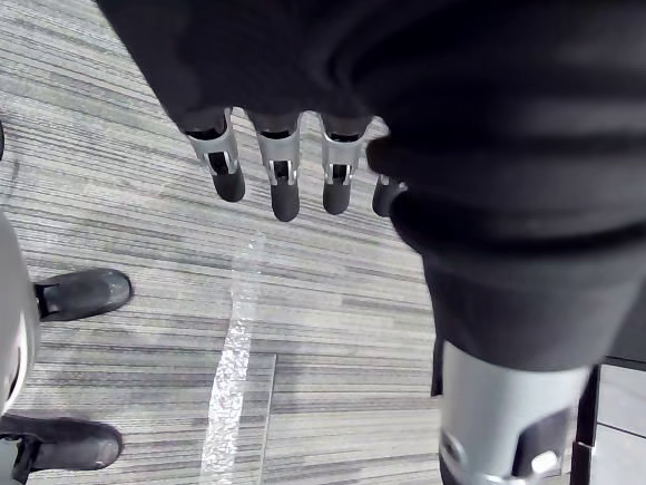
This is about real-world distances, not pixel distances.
What is the Euclidean distance between the spot at 305,103 and the spot at 274,142?
Answer:
2.3 in
Which is nearer in depth, the spot at 612,420 or the spot at 150,100?
Answer:
the spot at 150,100
Give the depth of the spot at 274,142 relative to the camera.
Answer:
5.6 in
Which is nearest the camera out of the spot at 305,103 and the spot at 312,231?
Answer:
the spot at 305,103
Of the spot at 212,393 and the spot at 507,438, is the latter farther from the camera?
Answer:
no
How far is it from the spot at 612,420 over to the spot at 150,100?
Answer:
54.2 in
